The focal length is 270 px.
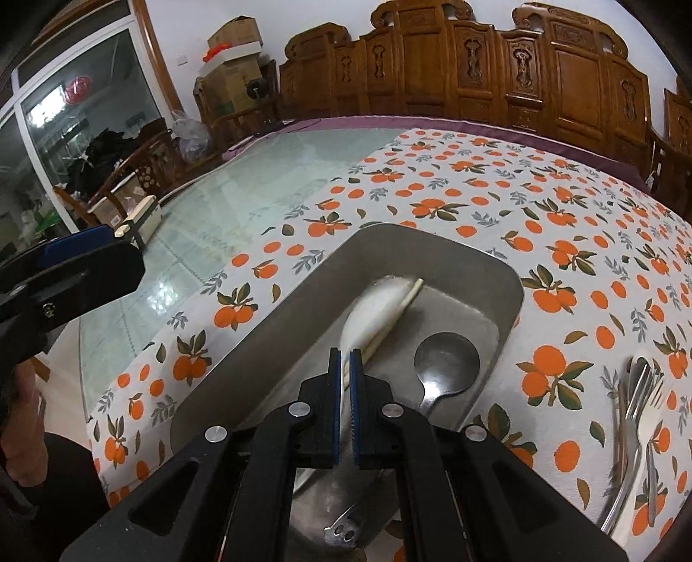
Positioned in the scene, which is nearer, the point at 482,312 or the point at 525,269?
the point at 482,312

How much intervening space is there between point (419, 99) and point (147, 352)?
1.330 meters

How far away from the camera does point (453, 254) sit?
0.544 ft

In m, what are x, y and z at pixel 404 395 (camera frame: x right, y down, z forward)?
(0.037, 0.065, 0.155)

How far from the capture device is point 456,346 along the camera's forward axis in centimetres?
16.4

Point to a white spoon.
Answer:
[372, 314]

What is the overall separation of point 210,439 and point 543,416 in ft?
0.582

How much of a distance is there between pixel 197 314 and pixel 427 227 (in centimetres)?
25.9

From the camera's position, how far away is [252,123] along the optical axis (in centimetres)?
141.1

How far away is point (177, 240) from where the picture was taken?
16.27 inches

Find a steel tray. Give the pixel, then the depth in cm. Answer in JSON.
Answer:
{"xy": [277, 329], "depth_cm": 16.3}

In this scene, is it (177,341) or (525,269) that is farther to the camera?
(177,341)

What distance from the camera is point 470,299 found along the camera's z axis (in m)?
0.179

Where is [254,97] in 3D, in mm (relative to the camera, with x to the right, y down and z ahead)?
(-559, -1217, 1272)

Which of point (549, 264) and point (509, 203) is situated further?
point (509, 203)

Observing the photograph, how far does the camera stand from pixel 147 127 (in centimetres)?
71.6

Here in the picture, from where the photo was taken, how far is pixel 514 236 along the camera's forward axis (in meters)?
0.224

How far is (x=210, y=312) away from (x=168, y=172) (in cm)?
134.4

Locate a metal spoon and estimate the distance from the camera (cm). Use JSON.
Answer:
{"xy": [446, 361], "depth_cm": 15.9}

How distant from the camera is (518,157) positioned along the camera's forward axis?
0.345m
